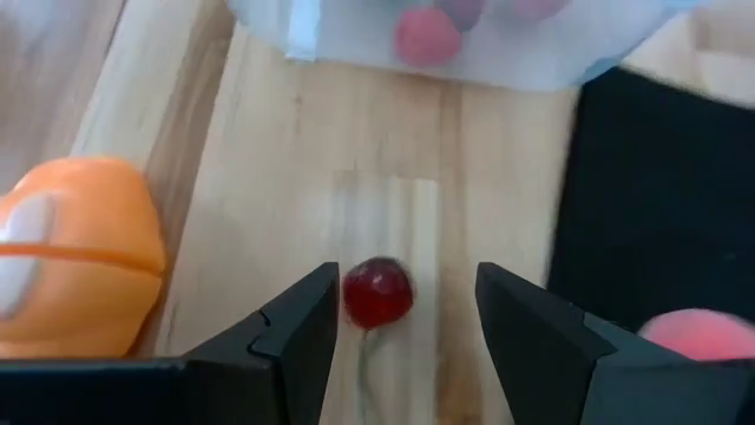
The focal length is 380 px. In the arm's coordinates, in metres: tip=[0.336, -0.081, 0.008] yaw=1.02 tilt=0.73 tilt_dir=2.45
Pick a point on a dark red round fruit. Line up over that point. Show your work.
Dark red round fruit: at (379, 291)
Where the gripper would land: (411, 286)
Gap right in the image ≈ -0.010 m
Gap up in the image ≈ -0.001 m
Image right, in the arm's axes = (cos(yaw), sin(yaw)) = (cos(1.02), sin(1.02)) = (0.523, 0.852)
Image up, in the arm's axes = (-sin(yaw), cos(yaw)) = (-0.852, 0.523)
Move = gap right × image right + gap up × image up = -0.010 × (0.523, 0.852) + (-0.001) × (-0.852, 0.523) = (-0.004, -0.009) m
New position = tip + move = (0.336, -0.081) + (-0.004, -0.009) = (0.332, -0.090) m
Length of the move = √((-0.004)² + (-0.009)²) = 0.010 m
Lined up to begin with (within 0.02 m)? 0.010 < 0.02, so yes
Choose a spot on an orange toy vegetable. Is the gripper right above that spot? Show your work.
Orange toy vegetable: at (83, 255)
Where the gripper would land: (411, 286)
Gap right in the image ≈ -0.086 m
Gap up in the image ≈ 0.004 m
Image right, in the arm's axes = (cos(yaw), sin(yaw)) = (cos(1.02), sin(1.02)) = (0.523, 0.852)
Image up, in the arm's axes = (-sin(yaw), cos(yaw)) = (-0.852, 0.523)
Move = gap right × image right + gap up × image up = -0.086 × (0.523, 0.852) + 0.004 × (-0.852, 0.523) = (-0.048, -0.071) m
New position = tip + move = (0.336, -0.081) + (-0.048, -0.071) = (0.288, -0.152) m
Length of the move = √((-0.048)² + (-0.071)²) = 0.086 m
Lined up (within 0.02 m)? 0.086 ≥ 0.02, so no
